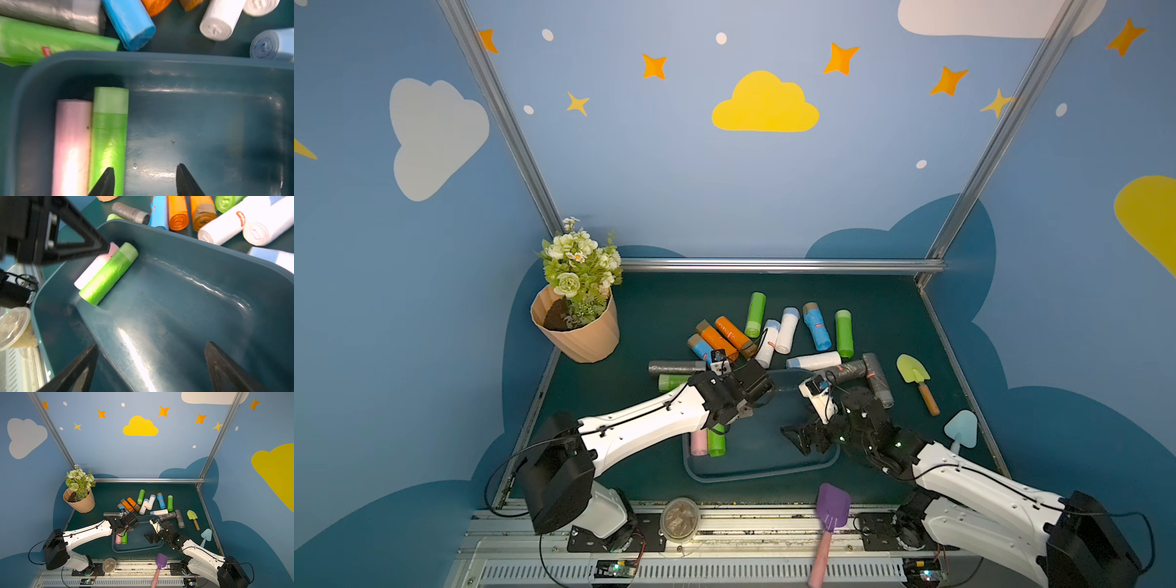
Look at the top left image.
How far is it, along the gripper's heading, from the fingertips to the shallow dark-teal plastic storage box at [203, 129] (centimetres)?
9.2 cm
I need to line up with the shallow dark-teal plastic storage box at [203, 129]. How far sideways (centimetres)?
right by 8.9 cm
